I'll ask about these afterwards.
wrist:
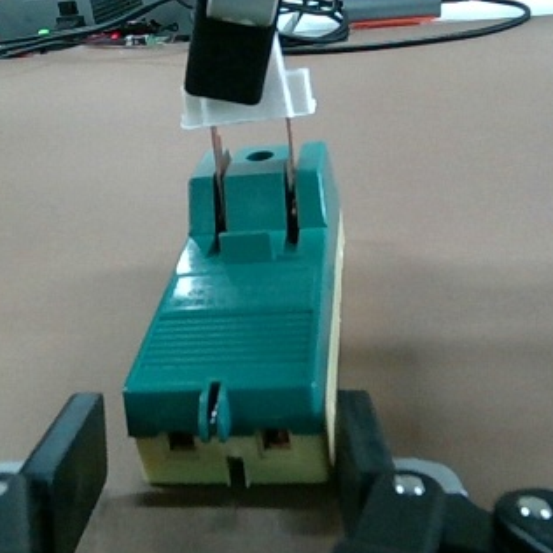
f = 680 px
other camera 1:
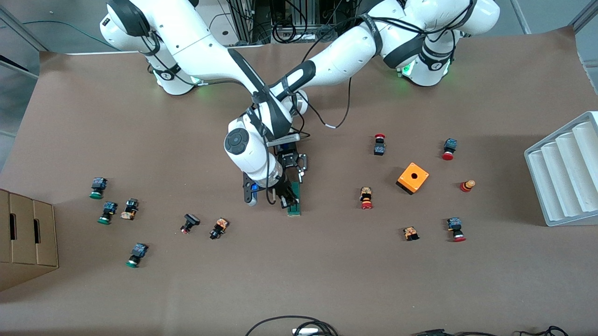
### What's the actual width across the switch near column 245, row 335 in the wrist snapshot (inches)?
2

